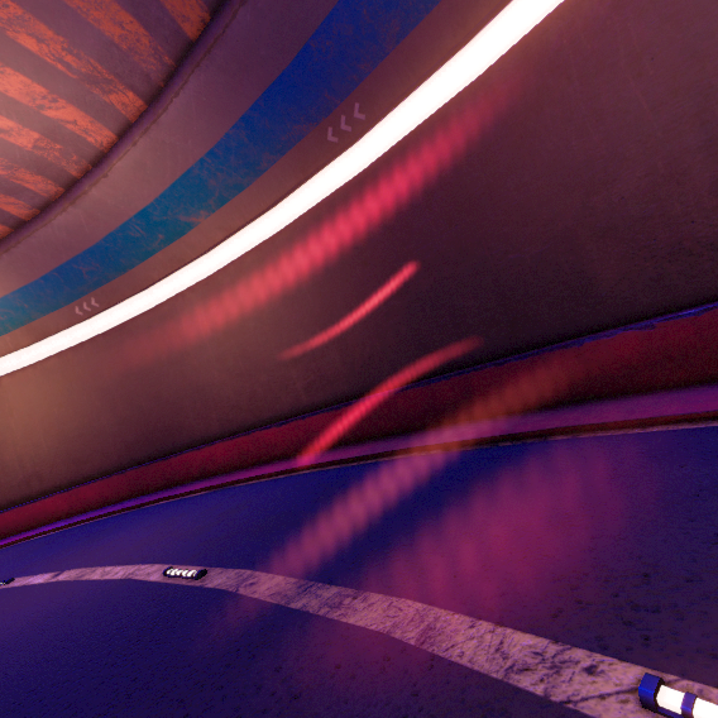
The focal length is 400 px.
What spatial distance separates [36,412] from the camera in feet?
65.9

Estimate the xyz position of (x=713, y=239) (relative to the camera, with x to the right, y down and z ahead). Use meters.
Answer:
(6.15, -2.08, 6.87)

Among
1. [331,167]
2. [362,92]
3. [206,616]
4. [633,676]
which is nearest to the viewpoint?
[633,676]

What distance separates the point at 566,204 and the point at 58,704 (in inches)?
433

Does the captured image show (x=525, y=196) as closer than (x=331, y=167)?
Yes

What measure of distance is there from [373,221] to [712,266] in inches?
310

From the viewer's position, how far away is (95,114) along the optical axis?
38.6 ft

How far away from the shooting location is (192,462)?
55.5ft

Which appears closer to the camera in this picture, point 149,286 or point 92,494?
point 149,286

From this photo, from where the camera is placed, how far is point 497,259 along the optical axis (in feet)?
31.7

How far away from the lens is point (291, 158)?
1236 cm

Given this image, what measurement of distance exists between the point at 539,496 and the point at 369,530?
2.46 meters

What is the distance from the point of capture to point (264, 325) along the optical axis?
15000 mm

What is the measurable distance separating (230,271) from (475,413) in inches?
414

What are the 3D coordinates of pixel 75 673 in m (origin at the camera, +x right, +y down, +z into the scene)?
(-3.39, 3.75, 4.98)

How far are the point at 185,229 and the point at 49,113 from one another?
4.90m

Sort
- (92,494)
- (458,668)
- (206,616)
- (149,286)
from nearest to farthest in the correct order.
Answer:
1. (458,668)
2. (206,616)
3. (149,286)
4. (92,494)

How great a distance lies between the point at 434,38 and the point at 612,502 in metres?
10.1

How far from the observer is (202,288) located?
53.2 ft

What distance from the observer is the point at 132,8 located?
30.4ft

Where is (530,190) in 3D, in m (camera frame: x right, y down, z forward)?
(3.80, -3.75, 8.83)

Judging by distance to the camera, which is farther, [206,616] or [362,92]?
[362,92]

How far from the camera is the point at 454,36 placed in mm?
8828
